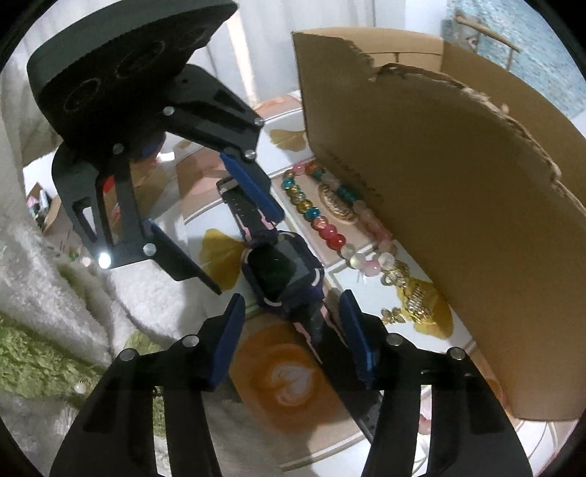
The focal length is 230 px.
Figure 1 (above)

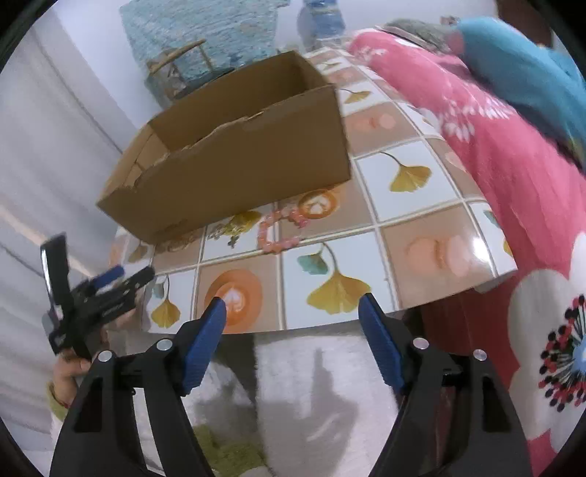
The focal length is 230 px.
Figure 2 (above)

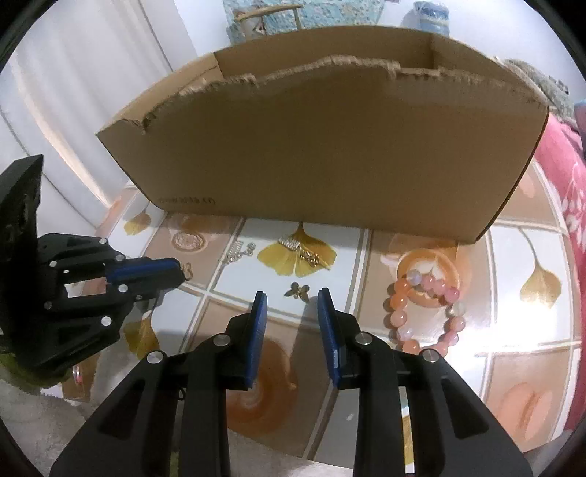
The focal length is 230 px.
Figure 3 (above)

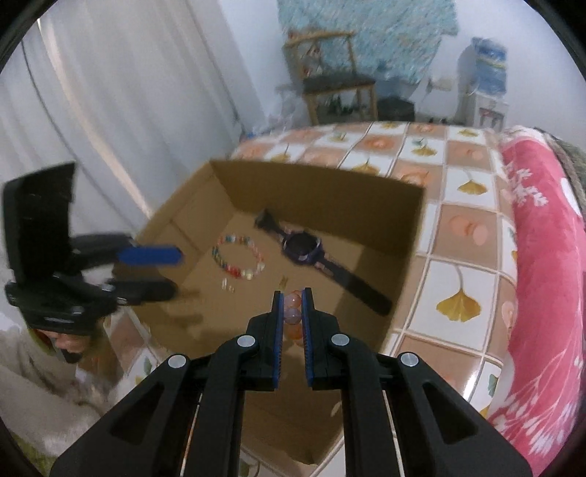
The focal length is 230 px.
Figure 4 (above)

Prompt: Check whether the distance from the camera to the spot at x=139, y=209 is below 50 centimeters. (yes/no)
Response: no

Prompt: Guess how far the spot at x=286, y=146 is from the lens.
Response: 49.5 centimeters

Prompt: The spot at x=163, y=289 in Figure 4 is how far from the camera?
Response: 13.4 centimeters

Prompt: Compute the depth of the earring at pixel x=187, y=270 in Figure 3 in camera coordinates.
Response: 16.0 centimeters

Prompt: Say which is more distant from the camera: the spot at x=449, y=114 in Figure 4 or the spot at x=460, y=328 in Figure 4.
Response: the spot at x=449, y=114 in Figure 4

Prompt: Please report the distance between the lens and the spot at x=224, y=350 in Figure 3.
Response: 6.9 centimeters

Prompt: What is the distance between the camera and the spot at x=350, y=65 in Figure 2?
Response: 36.6 centimeters

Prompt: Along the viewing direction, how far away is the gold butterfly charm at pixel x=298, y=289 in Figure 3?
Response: 13.6 centimeters

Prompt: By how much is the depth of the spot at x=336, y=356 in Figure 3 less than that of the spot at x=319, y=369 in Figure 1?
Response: 4.2 centimeters

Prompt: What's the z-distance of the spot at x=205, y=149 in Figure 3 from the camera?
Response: 11.6 centimeters

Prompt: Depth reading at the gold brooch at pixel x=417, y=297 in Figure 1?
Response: 11.8 centimeters

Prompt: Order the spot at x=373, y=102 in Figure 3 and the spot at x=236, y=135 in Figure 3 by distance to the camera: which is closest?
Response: the spot at x=373, y=102 in Figure 3

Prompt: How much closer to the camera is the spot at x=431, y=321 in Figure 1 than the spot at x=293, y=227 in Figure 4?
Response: 21.8 centimeters

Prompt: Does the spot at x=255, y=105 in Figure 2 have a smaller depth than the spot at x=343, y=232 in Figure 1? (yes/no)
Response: no

